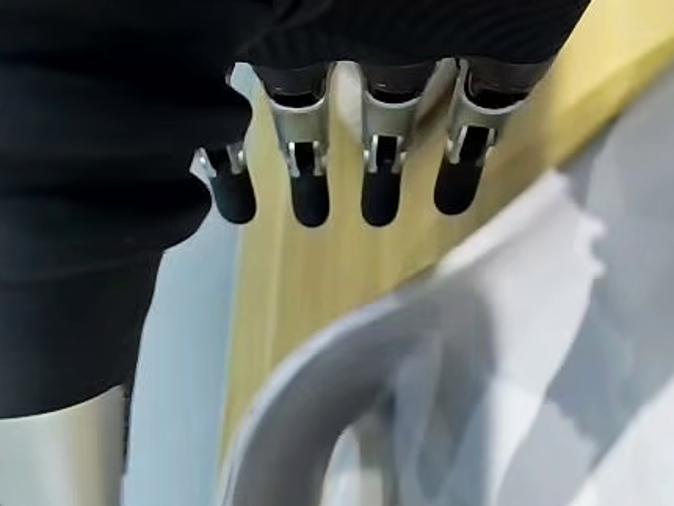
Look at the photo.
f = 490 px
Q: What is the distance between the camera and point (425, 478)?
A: Close to 7.1 in.
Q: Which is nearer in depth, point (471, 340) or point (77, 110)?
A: Point (77, 110) is nearer the lens.
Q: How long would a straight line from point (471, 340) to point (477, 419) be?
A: That's roughly 1.1 in.
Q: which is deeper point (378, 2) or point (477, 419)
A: Point (477, 419) lies farther out.
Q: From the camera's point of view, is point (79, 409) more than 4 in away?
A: no
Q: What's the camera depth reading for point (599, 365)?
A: Maybe 6.4 in.
